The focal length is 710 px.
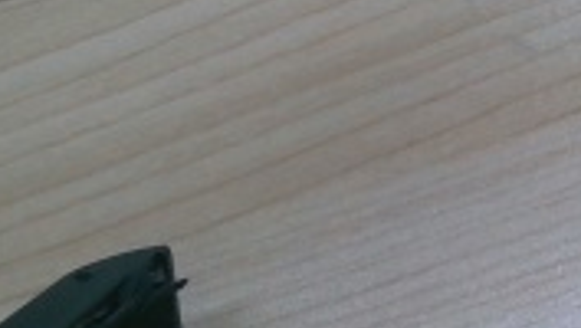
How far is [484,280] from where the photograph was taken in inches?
3.95

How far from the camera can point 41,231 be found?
0.120 metres

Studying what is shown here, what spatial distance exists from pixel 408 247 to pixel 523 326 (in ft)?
0.068

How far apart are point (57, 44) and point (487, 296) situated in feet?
0.292

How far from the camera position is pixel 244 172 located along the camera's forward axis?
0.388ft

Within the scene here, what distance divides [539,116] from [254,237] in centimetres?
5.0

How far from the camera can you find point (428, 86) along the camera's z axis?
120mm

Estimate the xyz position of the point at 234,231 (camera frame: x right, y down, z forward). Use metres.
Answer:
(-0.008, 0.011, 0.113)

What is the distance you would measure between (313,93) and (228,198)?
0.077 feet

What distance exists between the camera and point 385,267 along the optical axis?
10.5 centimetres

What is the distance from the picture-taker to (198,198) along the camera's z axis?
0.385ft

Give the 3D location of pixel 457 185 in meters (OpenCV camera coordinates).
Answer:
(0.026, 0.003, 0.109)

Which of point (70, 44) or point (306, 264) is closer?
point (306, 264)

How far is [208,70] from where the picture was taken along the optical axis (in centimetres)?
13.1

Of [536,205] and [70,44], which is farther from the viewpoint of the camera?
[70,44]

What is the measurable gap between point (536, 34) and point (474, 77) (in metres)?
0.015

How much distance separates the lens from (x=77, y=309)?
0.242 feet

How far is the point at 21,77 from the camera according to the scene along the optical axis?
13.7 cm

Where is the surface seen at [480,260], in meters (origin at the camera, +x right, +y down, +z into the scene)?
(0.028, 0.014, 0.102)
